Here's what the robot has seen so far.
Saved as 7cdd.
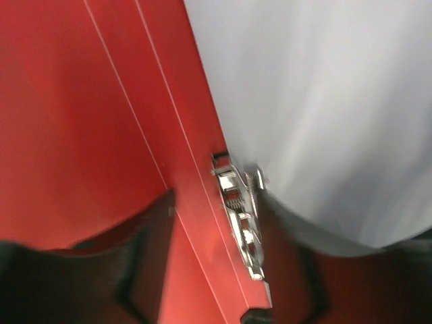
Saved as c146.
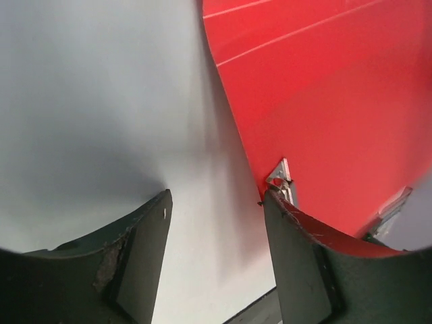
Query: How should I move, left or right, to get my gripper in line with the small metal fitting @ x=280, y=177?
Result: right
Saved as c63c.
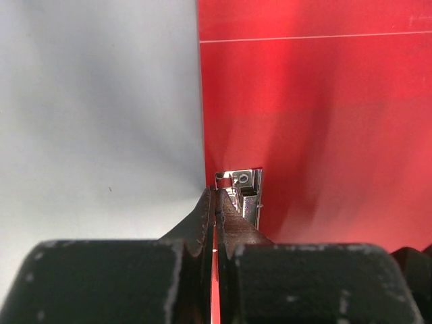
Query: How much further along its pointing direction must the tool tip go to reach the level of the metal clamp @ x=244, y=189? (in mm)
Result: about 7 millimeters
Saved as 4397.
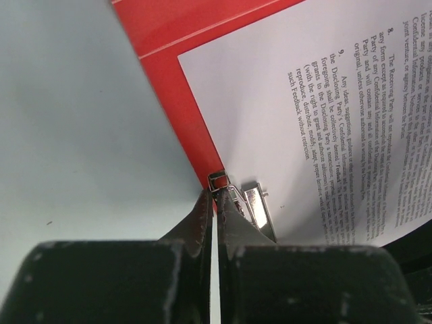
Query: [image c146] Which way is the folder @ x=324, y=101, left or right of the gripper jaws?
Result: right
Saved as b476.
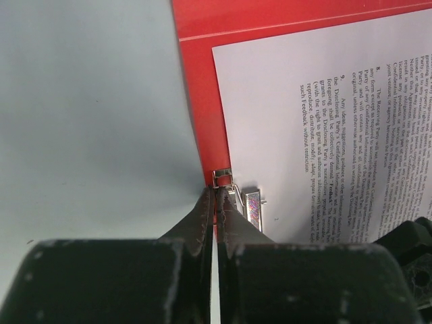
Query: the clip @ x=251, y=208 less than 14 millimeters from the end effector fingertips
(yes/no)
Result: no
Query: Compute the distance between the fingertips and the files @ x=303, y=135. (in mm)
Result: about 63 millimeters
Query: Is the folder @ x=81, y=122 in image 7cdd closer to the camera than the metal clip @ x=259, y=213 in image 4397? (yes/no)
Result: yes
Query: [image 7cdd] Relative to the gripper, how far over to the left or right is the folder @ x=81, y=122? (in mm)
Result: left: 64 millimeters
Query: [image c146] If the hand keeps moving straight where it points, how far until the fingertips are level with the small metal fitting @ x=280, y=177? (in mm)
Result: about 39 millimeters
